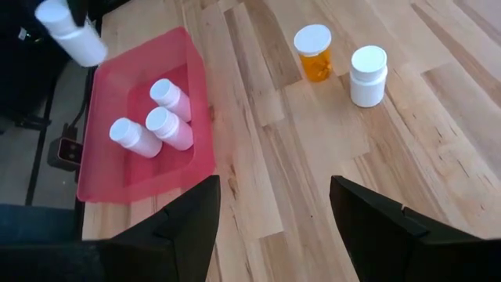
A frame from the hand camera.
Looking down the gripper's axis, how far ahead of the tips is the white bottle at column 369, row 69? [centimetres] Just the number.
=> 17.9
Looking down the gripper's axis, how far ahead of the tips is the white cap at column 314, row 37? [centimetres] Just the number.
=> 24.2
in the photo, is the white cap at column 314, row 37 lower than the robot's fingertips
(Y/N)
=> N.
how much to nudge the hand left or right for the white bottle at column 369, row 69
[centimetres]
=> 10.9 right
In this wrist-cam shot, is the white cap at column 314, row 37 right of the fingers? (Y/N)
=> Y.
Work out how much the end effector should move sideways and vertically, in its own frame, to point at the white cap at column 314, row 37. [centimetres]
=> 6.2 right; 6.5 up
